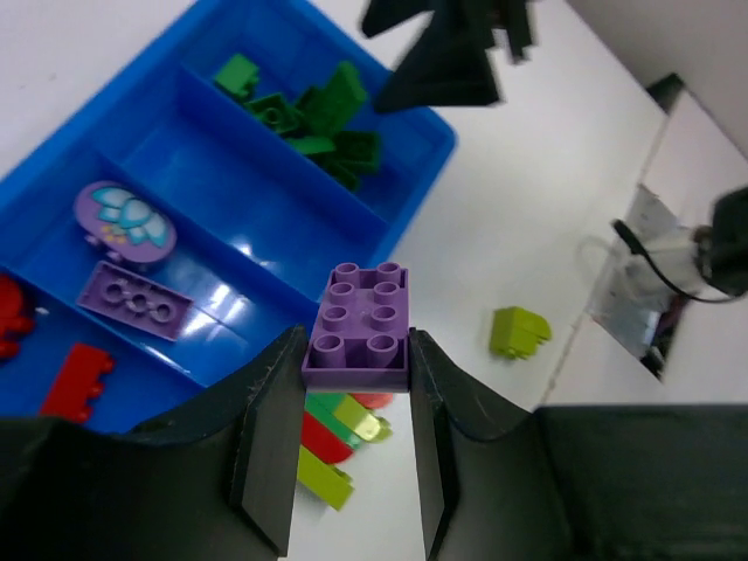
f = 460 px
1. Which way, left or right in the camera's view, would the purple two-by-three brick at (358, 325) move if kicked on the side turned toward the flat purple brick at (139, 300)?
right
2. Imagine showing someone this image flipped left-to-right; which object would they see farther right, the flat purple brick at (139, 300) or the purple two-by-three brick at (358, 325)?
the flat purple brick
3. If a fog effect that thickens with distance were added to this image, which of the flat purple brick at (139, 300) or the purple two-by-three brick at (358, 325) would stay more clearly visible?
the purple two-by-three brick
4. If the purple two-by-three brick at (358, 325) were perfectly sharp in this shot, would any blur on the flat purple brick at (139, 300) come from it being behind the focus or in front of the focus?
behind the focus
